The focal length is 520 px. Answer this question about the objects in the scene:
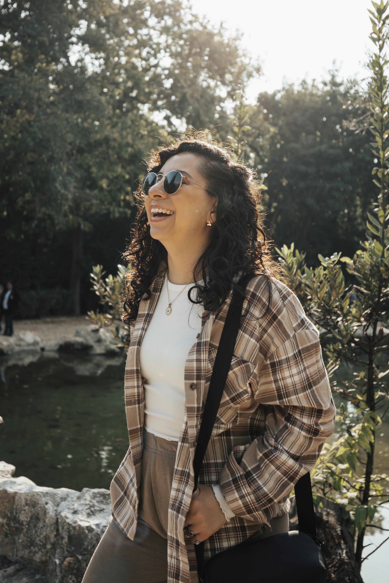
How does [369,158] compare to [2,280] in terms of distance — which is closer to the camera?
[2,280]

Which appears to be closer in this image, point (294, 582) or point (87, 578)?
point (294, 582)

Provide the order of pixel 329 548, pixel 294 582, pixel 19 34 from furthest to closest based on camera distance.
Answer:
pixel 19 34 → pixel 329 548 → pixel 294 582

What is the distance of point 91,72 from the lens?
1649cm

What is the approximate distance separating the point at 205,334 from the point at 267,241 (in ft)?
1.85

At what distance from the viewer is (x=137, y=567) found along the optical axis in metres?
1.75

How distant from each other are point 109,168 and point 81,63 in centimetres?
349

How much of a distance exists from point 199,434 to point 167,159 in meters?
1.06

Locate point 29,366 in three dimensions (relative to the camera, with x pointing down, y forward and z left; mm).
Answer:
(1713, 12108, 3789)

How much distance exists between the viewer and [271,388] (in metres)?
1.56

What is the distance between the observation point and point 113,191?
1875cm

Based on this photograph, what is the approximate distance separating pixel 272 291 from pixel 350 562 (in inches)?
79.3

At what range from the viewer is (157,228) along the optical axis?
5.94ft

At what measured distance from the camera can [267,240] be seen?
2018mm

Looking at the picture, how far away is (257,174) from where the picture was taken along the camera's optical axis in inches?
92.2

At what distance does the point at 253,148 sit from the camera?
84.7 feet

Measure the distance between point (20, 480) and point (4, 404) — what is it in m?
5.17

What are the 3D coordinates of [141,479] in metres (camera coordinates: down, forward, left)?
(0.64, 1.83, 0.18)

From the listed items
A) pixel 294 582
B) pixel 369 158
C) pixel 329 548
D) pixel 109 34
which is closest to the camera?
pixel 294 582

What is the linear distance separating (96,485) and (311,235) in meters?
24.1

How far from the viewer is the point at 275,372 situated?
155 centimetres

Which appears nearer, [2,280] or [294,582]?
[294,582]

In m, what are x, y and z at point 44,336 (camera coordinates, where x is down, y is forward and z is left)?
(1.33, 15.47, 4.41)
